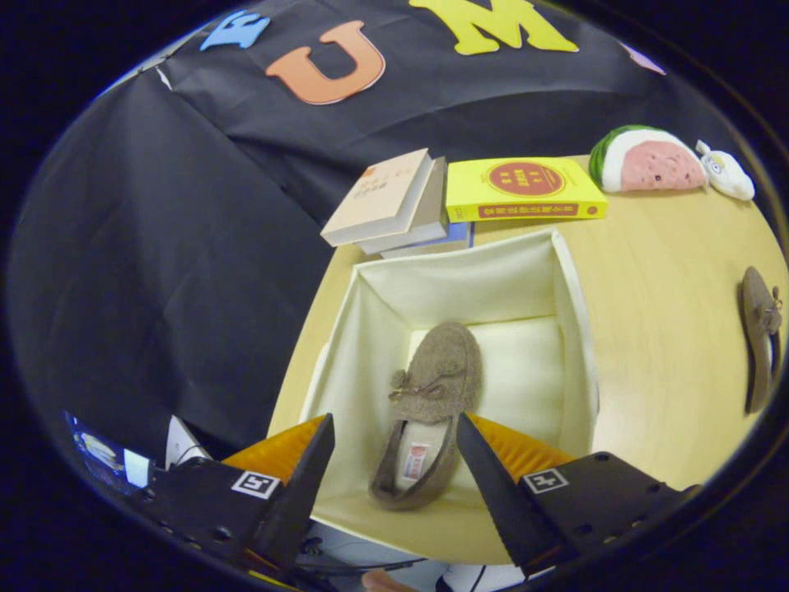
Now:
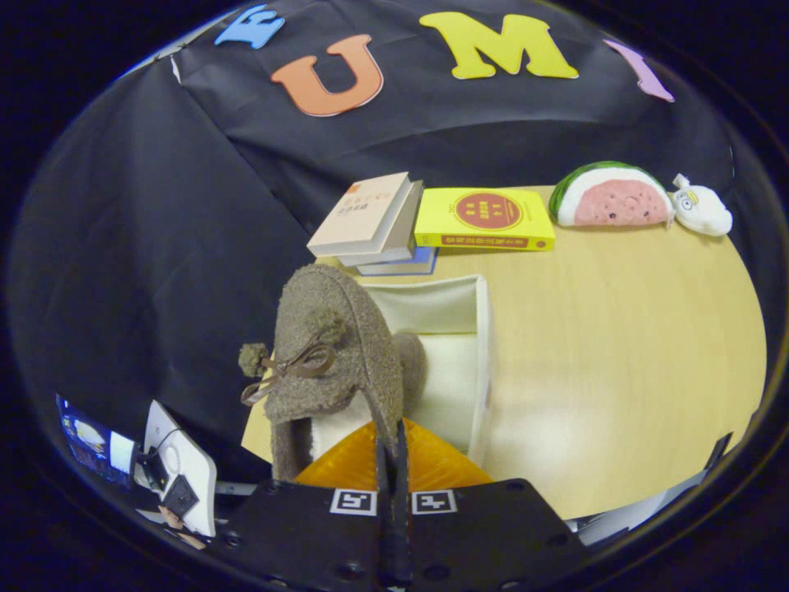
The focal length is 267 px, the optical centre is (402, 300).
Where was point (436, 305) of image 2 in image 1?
[494, 280]
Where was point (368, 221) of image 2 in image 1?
[390, 200]
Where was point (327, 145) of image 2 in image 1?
[334, 132]
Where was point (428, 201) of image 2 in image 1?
[456, 174]
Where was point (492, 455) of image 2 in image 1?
hidden
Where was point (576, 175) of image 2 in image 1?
[611, 138]
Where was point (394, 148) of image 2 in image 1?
[406, 129]
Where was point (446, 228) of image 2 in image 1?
[483, 198]
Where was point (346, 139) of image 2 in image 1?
[354, 124]
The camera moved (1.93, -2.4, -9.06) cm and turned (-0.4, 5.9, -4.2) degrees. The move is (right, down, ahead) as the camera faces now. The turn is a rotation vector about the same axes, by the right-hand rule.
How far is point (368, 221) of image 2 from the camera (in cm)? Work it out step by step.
Match in image 1: (390, 200)
Lens distortion: too large to triangulate
Depth by eye ≈ 49.1 cm
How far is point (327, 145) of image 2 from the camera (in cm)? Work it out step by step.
Match in image 1: (334, 132)
Lens distortion: too large to triangulate
Depth by eye ≈ 67.0 cm
